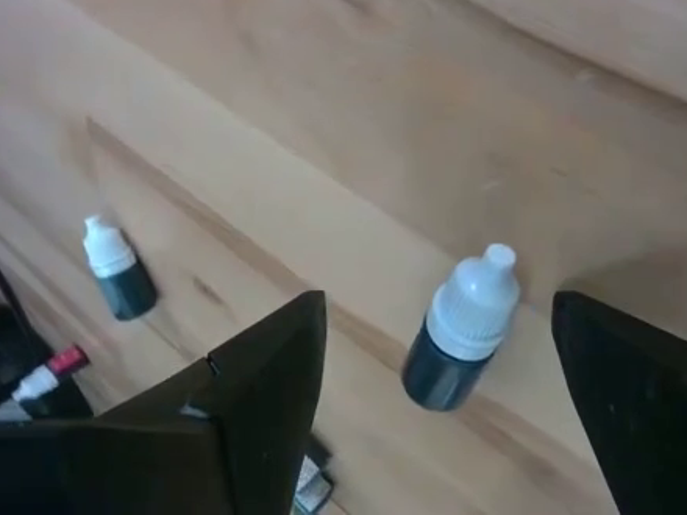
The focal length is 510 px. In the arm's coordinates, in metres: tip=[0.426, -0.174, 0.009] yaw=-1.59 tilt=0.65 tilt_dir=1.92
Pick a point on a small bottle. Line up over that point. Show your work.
Small bottle: at (475, 301)
Spot straight below the gripper: (453, 318)
Offset right in the picture ≈ 0.004 m
Offset up in the picture ≈ 0.005 m
Picture right, in the arm's axes = (cos(yaw), sin(yaw)) = (cos(-1.59), sin(-1.59)) = (-0.019, -1.000)
Picture up, in the arm's axes = (-sin(yaw), cos(yaw)) = (1.000, -0.019)
Move = offset right · picture right + offset up · picture up = 0.004 · (-0.019, -1.000) + 0.005 · (1.000, -0.019) = (0.005, -0.004) m
New position = tip + move = (0.426, -0.174) + (0.005, -0.004) = (0.431, -0.178) m
Length of the move = √(0.005² + (-0.004)²) = 0.006 m
Lined up to begin with (within 0.02 m)? 0.006 < 0.02, so yes
